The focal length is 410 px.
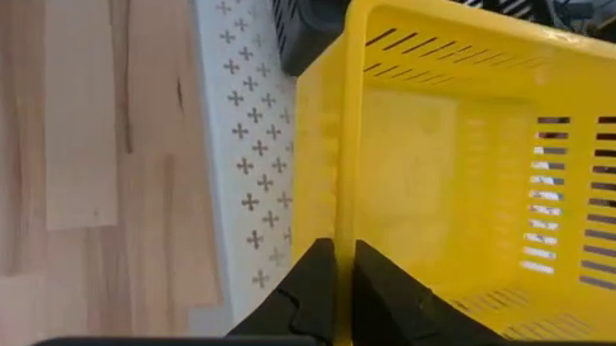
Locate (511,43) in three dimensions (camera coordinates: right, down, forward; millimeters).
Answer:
(58, -37, 117)

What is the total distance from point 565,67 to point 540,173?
5.7cm

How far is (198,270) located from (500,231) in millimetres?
196

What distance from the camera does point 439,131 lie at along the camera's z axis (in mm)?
175

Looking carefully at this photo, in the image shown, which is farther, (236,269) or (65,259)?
(65,259)

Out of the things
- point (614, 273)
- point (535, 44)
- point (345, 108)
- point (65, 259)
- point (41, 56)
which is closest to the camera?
point (345, 108)

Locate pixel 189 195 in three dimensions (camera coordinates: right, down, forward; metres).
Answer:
(-0.086, 0.017, 0.298)

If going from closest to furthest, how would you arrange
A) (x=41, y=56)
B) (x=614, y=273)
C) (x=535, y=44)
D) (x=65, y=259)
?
1. (x=535, y=44)
2. (x=614, y=273)
3. (x=65, y=259)
4. (x=41, y=56)

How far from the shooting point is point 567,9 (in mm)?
2421

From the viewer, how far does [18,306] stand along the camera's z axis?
0.770ft

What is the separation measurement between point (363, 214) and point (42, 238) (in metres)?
0.209

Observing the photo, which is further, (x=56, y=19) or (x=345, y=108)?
(x=56, y=19)

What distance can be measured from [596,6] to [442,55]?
3.183 meters

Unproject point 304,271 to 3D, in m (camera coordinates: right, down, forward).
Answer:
(-0.001, 0.020, 0.083)

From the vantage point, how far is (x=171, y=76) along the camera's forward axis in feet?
1.060

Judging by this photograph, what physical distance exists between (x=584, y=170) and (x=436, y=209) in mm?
62

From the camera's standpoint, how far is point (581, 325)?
0.503 feet

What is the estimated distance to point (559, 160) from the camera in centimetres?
17.5

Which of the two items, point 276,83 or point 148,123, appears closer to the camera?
point 276,83

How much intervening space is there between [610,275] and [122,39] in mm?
335

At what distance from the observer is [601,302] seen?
6.26 inches

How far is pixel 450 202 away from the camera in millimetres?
176

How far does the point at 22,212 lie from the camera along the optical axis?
0.251 metres
